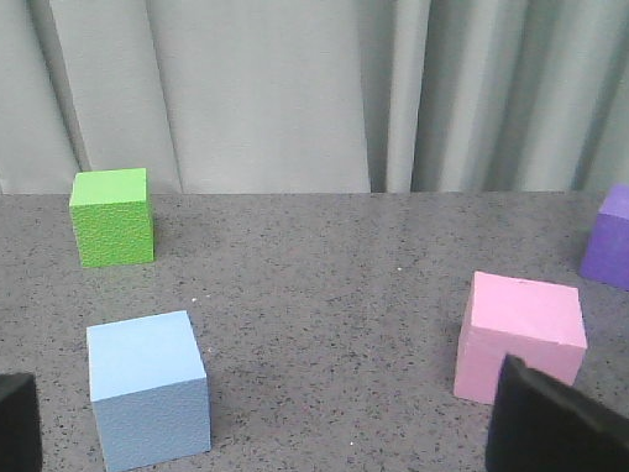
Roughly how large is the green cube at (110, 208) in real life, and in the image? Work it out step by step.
True size ≈ 8.1 cm
Opposite edges: (107, 171), (115, 263)
Size in pixels = √((115 − 107)² + (263 − 171)²) = 92 px
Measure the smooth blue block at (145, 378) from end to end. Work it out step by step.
True size ≈ 8.2 cm
Opposite edges: (133, 321), (164, 460)
Size in pixels = √((164 − 133)² + (460 − 321)²) = 142 px
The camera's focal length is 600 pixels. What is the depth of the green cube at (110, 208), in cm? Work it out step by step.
Distance = focal length × true size ÷ size in pixels = 600 × 8.1 ÷ 92 = 52.8 cm
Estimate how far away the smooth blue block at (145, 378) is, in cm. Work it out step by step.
Distance = focal length × true size ÷ size in pixels = 600 × 8.2 ÷ 142 = 34.6 cm
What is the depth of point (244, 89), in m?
0.579
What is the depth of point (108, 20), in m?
0.527
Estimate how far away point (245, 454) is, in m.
0.355
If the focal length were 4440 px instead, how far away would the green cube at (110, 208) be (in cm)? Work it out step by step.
Distance = focal length × true size ÷ size in pixels = 4440 × 8.1 ÷ 92 = 390.9 cm
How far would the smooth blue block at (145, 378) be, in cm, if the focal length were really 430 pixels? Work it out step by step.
Distance = focal length × true size ÷ size in pixels = 430 × 8.2 ÷ 142 = 24.8 cm
